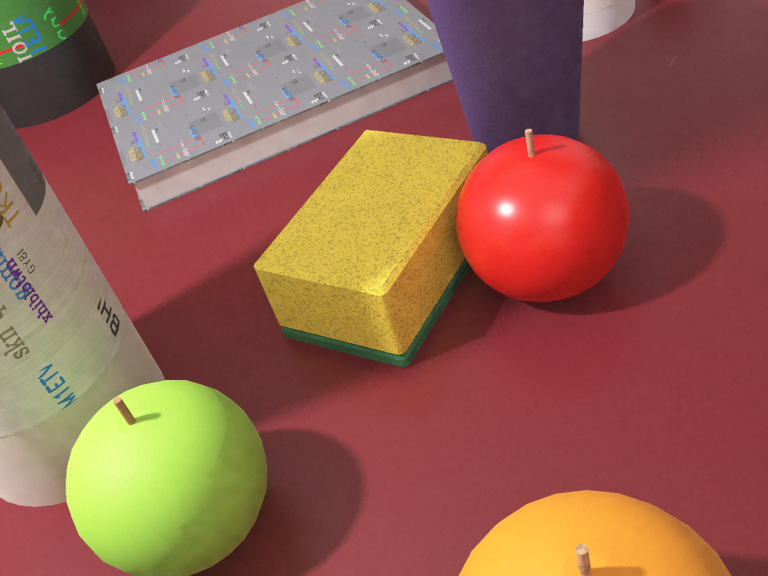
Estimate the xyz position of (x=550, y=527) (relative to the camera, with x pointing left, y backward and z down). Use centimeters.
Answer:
(-3.7, -19.8, 5.4)

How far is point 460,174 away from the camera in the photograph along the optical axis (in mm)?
339

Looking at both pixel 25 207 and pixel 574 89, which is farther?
pixel 574 89

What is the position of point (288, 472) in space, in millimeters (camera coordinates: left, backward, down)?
(33, -305, 64)

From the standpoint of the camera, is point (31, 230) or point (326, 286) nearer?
point (31, 230)

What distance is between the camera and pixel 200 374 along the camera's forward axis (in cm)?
35.0

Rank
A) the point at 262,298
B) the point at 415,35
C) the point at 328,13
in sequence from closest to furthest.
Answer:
1. the point at 262,298
2. the point at 415,35
3. the point at 328,13

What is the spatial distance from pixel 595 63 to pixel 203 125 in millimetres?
204

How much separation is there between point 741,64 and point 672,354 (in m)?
0.187

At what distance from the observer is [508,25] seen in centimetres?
34.4

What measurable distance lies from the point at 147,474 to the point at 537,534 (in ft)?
0.373

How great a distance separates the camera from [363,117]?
0.461 metres

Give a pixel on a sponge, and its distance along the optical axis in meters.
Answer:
(374, 248), 0.318 meters

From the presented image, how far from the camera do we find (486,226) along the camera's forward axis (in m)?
0.306

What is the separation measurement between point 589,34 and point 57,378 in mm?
322

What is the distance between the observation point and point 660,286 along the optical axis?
0.328 metres

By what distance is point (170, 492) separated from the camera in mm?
249

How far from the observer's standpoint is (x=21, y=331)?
0.897 ft
